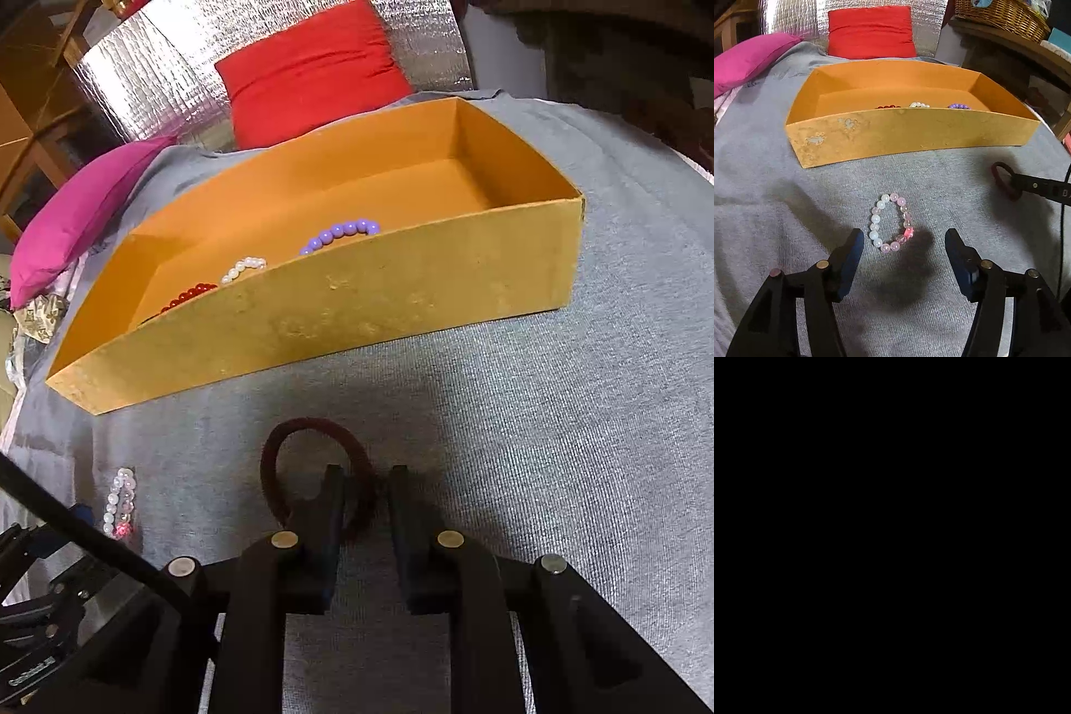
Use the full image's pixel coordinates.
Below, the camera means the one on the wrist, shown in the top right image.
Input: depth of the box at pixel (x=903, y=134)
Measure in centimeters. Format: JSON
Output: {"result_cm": 17.1}
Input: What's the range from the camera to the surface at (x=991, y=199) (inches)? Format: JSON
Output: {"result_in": 6.4}
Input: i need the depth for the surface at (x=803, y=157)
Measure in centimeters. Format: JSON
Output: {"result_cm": 16.1}
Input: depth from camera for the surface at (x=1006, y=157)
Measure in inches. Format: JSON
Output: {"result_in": 8.3}
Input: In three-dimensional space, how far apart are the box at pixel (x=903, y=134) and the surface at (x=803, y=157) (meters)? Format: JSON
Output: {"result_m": 0.108}
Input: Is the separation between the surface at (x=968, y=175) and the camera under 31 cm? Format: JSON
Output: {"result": true}
